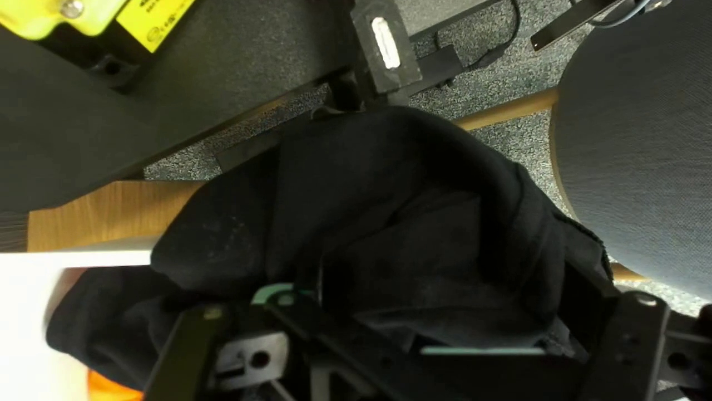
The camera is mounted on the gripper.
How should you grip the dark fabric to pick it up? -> Pinch a raised fold firmly
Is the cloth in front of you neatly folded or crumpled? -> The cloth is crumpled and bunched up.
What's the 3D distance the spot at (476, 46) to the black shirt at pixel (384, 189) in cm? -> 104.4 centimetres.
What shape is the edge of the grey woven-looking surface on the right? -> Rounded, curving outward
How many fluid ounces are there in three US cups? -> Three US cups equal 24 US fluid ounces.
